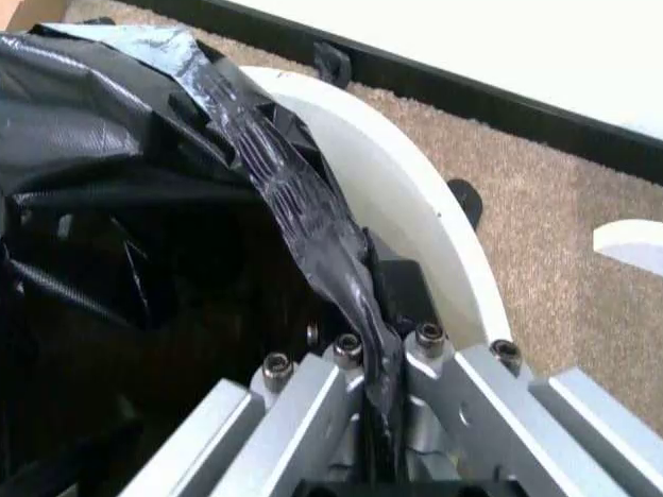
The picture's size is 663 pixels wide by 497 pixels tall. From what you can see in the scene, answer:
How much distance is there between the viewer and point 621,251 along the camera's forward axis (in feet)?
1.507

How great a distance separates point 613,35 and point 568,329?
26.6 cm

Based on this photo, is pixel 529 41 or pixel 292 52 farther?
pixel 292 52

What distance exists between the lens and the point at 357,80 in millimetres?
546

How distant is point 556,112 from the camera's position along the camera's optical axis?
48.6 cm

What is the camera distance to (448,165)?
1.680 feet

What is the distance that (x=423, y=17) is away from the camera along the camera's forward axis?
453 millimetres

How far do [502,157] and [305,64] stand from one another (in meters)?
0.324

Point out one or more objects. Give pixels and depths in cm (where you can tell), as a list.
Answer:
- garbage bag [277,173]
- trash bin [415,216]: 20.0 cm

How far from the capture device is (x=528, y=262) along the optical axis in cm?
46.9

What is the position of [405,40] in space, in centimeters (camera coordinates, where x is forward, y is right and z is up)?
(48.6, 10.4, 22.0)

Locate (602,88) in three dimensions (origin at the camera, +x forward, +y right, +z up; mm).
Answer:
(443, 349, 154)

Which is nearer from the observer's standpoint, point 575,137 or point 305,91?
point 305,91

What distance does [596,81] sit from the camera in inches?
17.30

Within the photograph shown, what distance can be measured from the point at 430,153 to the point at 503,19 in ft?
0.504

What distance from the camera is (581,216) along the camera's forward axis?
49.2 cm

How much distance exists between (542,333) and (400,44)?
1.149 feet
